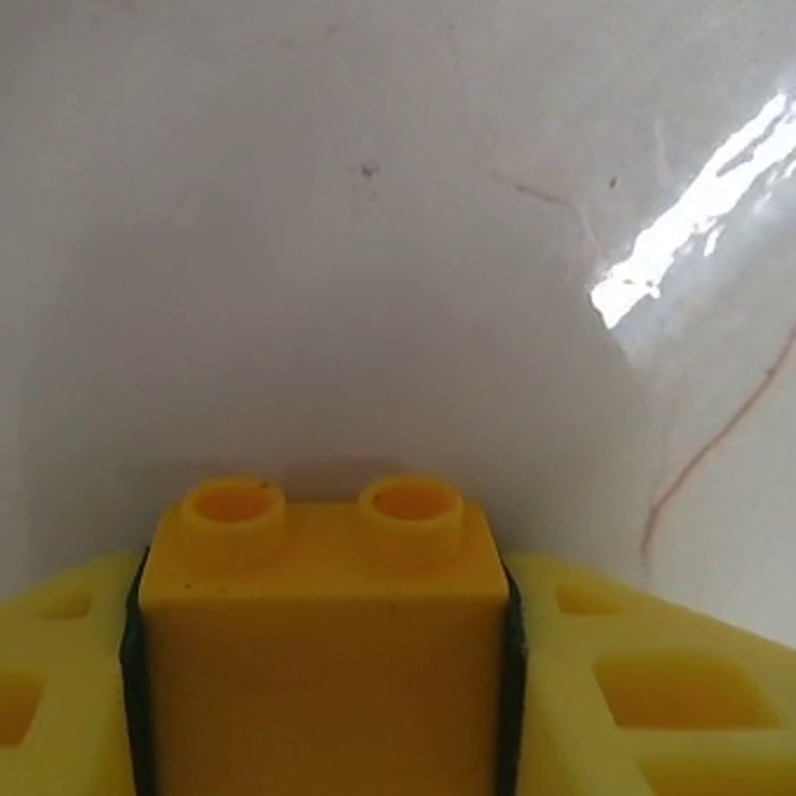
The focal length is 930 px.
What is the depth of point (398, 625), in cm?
7.5
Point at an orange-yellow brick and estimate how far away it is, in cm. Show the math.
Location: (320, 630)
Endpoints: (144, 651), (520, 651)
Apparent size = 520 − 144 = 376 px
Actual size ≈ 3.0 cm
Depth = focal length × actual size ÷ apparent size = 930 × 3.0 ÷ 376 = 7.4 cm
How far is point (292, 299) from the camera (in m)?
0.09
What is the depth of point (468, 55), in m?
0.08
